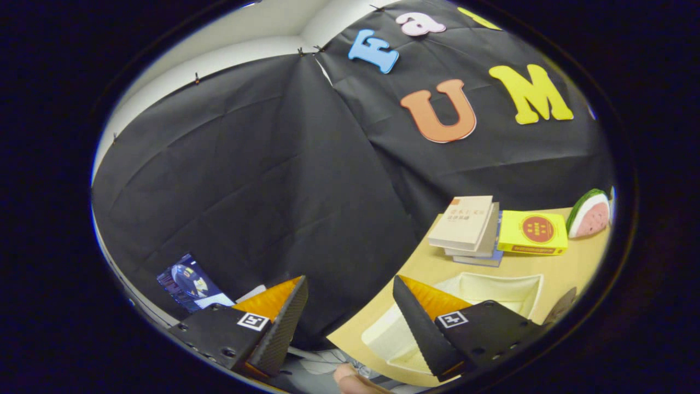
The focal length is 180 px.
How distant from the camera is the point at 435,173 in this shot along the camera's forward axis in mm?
827

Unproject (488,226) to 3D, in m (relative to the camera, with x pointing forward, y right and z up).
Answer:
(0.433, 0.420, -0.097)

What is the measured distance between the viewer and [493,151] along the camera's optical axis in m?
0.562

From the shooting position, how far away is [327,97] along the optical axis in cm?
83.8

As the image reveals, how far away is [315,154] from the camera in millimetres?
811

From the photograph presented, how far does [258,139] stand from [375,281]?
107.7 centimetres

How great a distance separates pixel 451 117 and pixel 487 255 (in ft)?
2.171

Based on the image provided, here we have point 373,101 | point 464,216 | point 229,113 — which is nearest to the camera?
point 464,216

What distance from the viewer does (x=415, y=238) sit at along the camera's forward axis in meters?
1.086

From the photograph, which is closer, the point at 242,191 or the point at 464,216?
the point at 464,216

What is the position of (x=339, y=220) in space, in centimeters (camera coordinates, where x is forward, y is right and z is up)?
(86.0, -7.5, -11.6)

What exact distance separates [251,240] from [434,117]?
1.063 metres

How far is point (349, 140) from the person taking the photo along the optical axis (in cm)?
89.3

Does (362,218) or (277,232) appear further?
(362,218)

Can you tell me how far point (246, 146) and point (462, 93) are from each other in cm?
100.2

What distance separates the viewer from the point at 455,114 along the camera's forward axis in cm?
60.3

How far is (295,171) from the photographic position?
2.541ft

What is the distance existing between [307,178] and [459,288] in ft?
2.488

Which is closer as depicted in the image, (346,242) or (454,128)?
(454,128)

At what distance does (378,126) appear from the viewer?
898mm

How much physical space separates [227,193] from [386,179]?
32.52 inches

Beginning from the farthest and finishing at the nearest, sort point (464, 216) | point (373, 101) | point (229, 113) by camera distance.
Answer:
point (373, 101), point (229, 113), point (464, 216)

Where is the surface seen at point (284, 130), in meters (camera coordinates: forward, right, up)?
(0.741, -0.340, 0.386)
